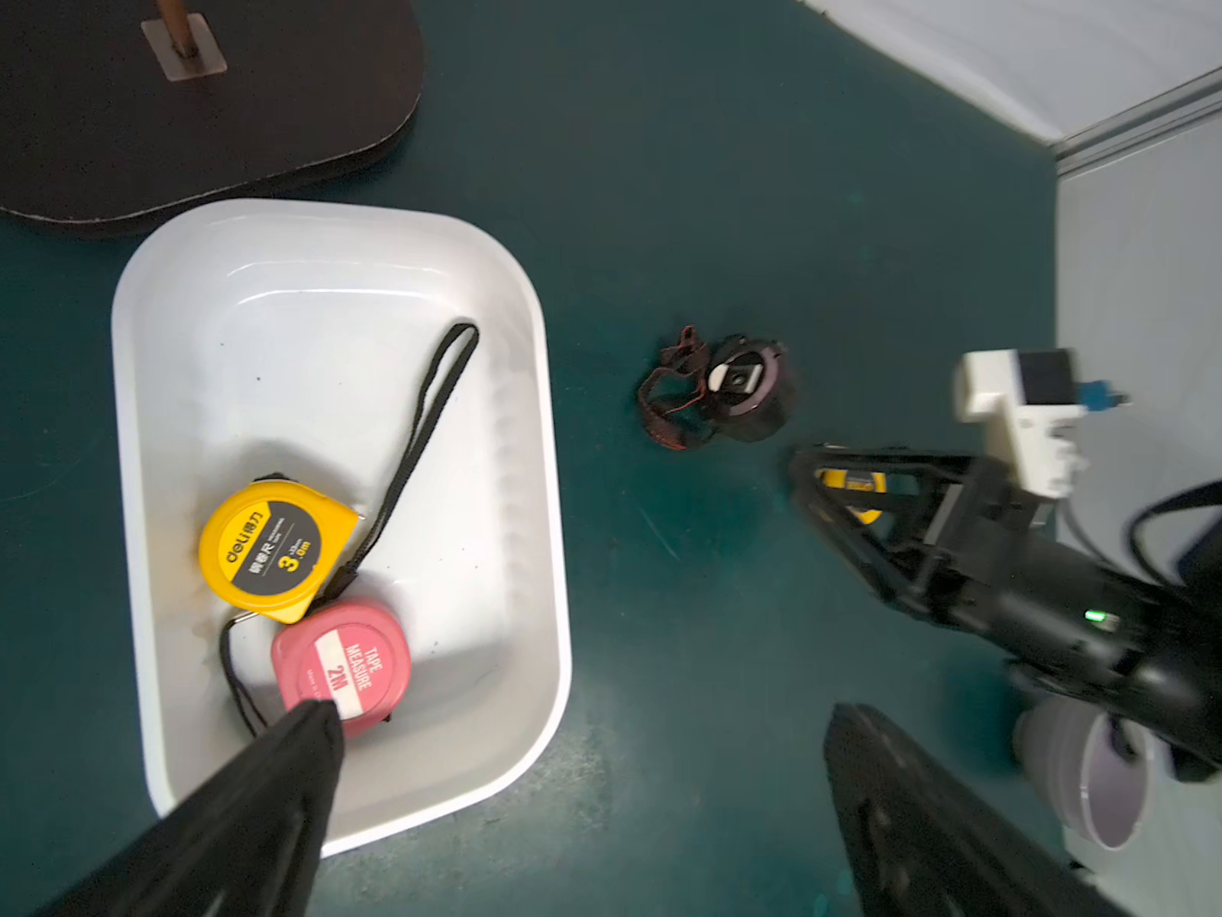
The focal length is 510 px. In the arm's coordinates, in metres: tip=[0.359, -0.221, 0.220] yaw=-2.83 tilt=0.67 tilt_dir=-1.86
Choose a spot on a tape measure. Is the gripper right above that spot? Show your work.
Tape measure: pixel (275, 536)
Where the gripper would land: (434, 571)
Offset right in the image ≈ -0.073 m
Offset up in the image ≈ 0.022 m
Image right, in the arm's axes = (cos(yaw), sin(yaw)) = (cos(-2.83), sin(-2.83)) = (-0.952, -0.307)
Image up, in the arm's axes = (-sin(yaw), cos(yaw)) = (0.307, -0.952)
Move = offset right × image right + offset up × image up = -0.073 × (-0.952, -0.307) + 0.022 × (0.307, -0.952) = (0.076, 0.001) m
Goal = tip + move = (0.359, -0.221) + (0.076, 0.001) = (0.435, -0.220) m
Distance to move = √(0.076² + 0.001²) = 0.076 m
Lined up (within 0.02 m)? 0.076 ≥ 0.02, so no
